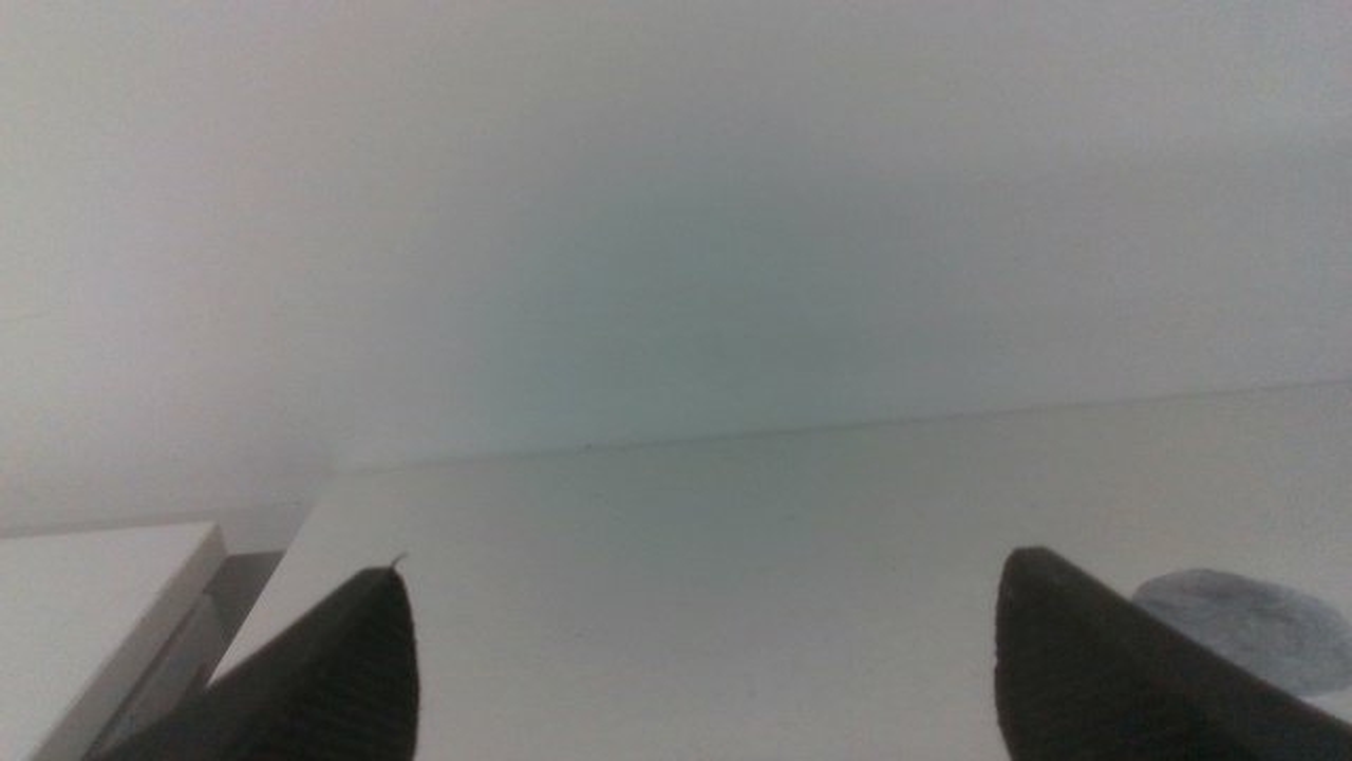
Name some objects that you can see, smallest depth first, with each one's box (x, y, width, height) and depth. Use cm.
gray stone: [1132, 569, 220, 126]; 41.3 cm
white drawer cabinet: [0, 524, 224, 237]; 51.6 cm

